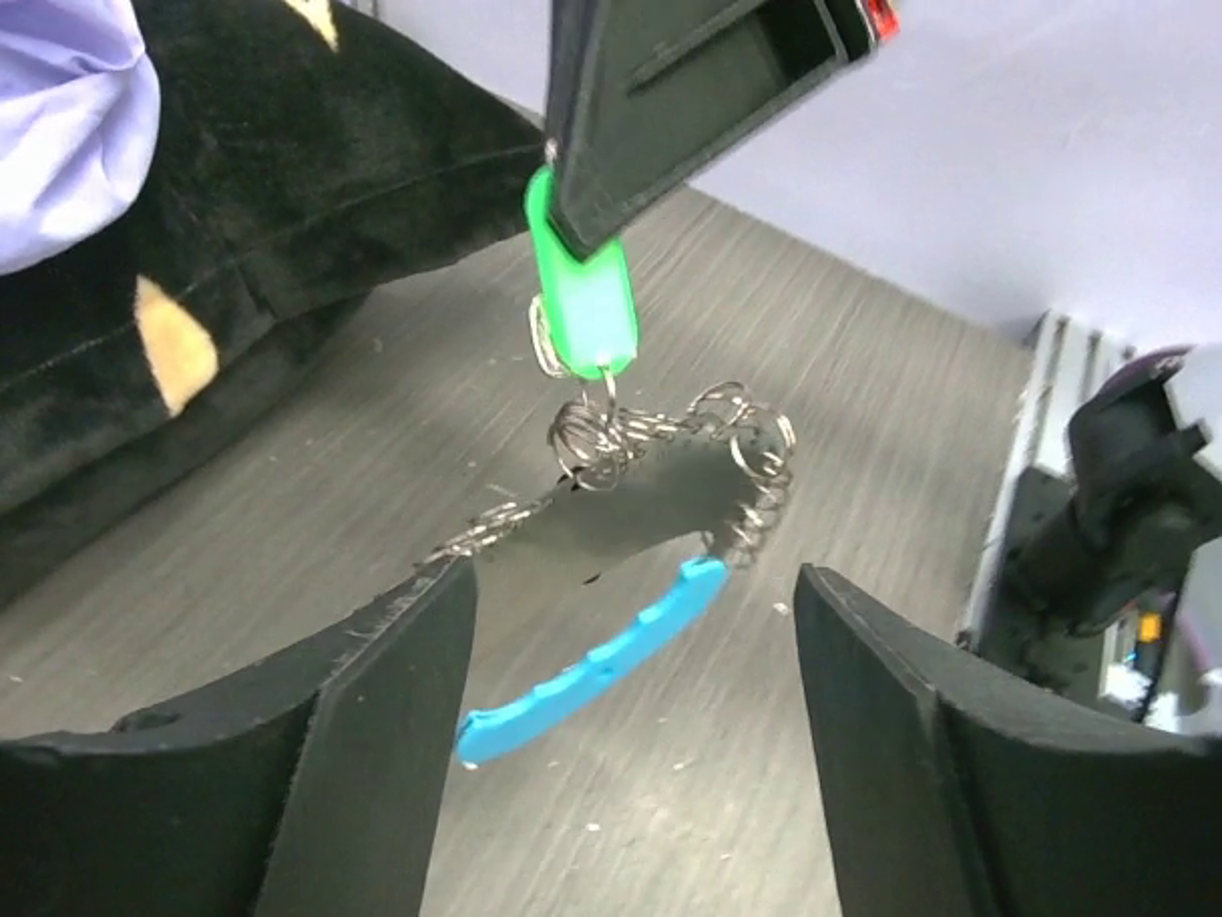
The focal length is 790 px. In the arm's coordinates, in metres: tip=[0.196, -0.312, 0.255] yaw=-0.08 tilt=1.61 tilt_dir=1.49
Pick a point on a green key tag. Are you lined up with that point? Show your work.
Green key tag: at (587, 300)
Spot straight below the gripper: (533, 901)
Error right in the picture ~ -0.014 m (as if seen from straight overhead; perspective puts the point's pixel right of the landing spot)
Error up in the picture ~ 0.062 m
Picture right, in the arm's axes = (cos(yaw), sin(yaw)) = (cos(-0.08), sin(-0.08)) = (0.997, -0.080)
Picture up, in the arm's axes = (-sin(yaw), cos(yaw)) = (0.080, 0.997)
Move = error right * picture right + error up * picture up = -0.014 * (0.997, -0.080) + 0.062 * (0.080, 0.997) = (-0.009, 0.063) m
Goal = tip + move = (0.196, -0.312) + (-0.009, 0.063) = (0.187, -0.249) m
Distance to move = sqrt((-0.009)**2 + 0.063**2) = 0.064 m
Lined up (within 0.02 m)? 0.064 >= 0.02, so no
